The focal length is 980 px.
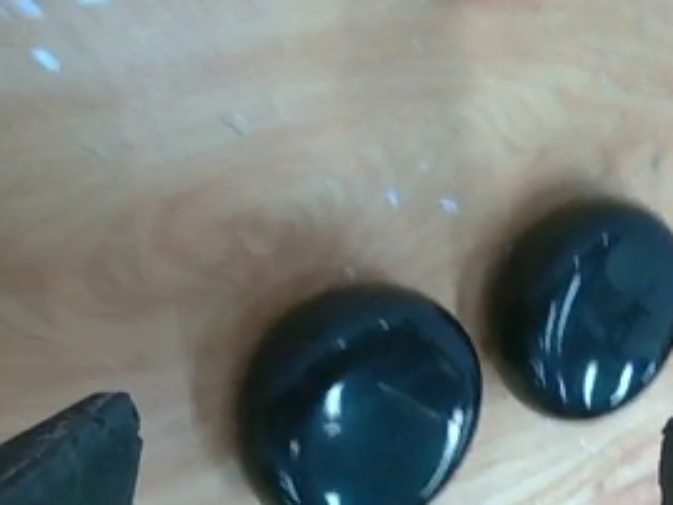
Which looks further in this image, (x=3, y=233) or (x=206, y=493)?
(x=206, y=493)

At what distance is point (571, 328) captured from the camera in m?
0.192

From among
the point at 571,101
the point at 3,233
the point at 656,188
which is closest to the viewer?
the point at 3,233

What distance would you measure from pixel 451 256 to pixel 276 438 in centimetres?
5.5

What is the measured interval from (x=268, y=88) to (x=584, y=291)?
0.243 ft

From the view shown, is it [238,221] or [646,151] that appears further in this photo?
[646,151]

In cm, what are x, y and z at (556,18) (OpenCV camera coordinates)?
(4.4, -4.7, 19.6)

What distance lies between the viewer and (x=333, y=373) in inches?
6.57

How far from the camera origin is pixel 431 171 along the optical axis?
0.622 feet

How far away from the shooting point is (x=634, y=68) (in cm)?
21.0

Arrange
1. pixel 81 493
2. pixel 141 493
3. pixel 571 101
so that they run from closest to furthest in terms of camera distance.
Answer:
1. pixel 81 493
2. pixel 141 493
3. pixel 571 101

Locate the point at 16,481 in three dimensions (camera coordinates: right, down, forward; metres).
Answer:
(-0.035, 0.025, 0.109)

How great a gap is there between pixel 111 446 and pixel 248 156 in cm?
5.5

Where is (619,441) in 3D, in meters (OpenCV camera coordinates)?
(0.071, 0.048, 0.241)

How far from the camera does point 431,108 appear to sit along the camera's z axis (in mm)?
186

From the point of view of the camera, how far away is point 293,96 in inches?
6.70

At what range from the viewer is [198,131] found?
0.534 ft

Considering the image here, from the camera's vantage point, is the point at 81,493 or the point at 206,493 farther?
the point at 206,493

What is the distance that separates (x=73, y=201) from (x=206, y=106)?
26mm

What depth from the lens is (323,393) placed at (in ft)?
0.545

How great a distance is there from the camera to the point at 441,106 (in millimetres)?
187

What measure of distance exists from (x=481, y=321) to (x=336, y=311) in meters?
0.045

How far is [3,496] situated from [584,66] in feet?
0.480
